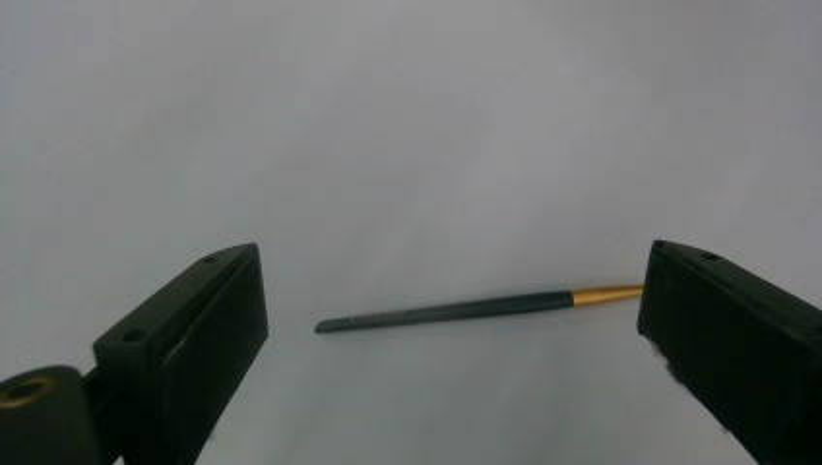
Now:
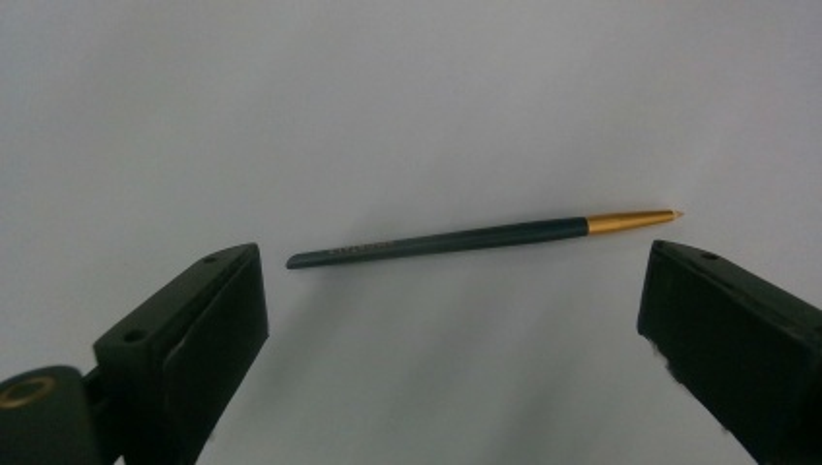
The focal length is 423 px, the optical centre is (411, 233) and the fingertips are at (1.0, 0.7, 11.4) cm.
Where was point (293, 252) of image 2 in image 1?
[320, 319]
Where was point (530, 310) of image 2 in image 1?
[525, 373]
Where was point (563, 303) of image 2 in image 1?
[554, 367]
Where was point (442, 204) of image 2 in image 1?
[447, 279]
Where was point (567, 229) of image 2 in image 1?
[555, 301]
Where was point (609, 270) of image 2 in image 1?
[595, 335]
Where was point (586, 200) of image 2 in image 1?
[573, 276]
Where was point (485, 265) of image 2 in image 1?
[485, 332]
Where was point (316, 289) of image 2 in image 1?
[338, 352]
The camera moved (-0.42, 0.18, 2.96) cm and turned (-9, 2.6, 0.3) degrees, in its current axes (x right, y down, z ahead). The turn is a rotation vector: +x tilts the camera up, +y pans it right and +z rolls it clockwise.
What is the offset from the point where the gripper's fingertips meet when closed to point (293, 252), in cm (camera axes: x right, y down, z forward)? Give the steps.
Same point in image 1: (320, 319)
Lens distortion: small
With the camera's turn undone = (320, 319) rotated by (9, -2.6, -0.3) degrees = (302, 252)
Parallax in x = 302 - 293 = 9 px, too small to triangulate
Depth by eye ≈ 15.3 cm
Right of the camera = (x - centre x) × depth / focal length = (293 - 411) × 15.3 / 423 = -4.3 cm
Down from the camera = (y - centre y) × depth / focal length = (252 - 233) × 15.3 / 423 = 0.7 cm
From the fingertips = (right, down, depth) - fingertips = (-4.3, 0.7, 15.3) - (1.0, 0.7, 11.4) = (-5.3, 0.0, 3.9) cm
Would closing now pinch that exact spot? no
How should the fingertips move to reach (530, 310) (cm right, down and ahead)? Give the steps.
Same point in image 1: (525, 373)
Lens distortion: small
With the camera's turn undone = (525, 373) rotated by (9, -2.6, -0.3) degrees = (501, 301)
Parallax in x = 501 - 530 = -29 px
Pixels from centre = 501 - 411 = 90 px
Depth = (focal length × move right - pixels from centre × move ahead) / parallax = (423 × (-0.42) - 90 × 2.96) / (-29) = (-177.66 - 266.4) / (-29) = -444.06 / (-29) = 15.3 cm
Right of the camera = (x - centre x) × depth / focal length = (530 - 411) × 15.3 / 423 = 4.3 cm
Down from the camera = (y - centre y) × depth / focal length = (310 - 233) × 15.3 / 423 = 2.8 cm
From the fingertips = (right, down, depth) - fingertips = (4.3, 2.8, 15.3) - (1.0, 0.7, 11.4) = (3.3, 2.1, 3.9) cm
Would closing now pinch that exact spot? no
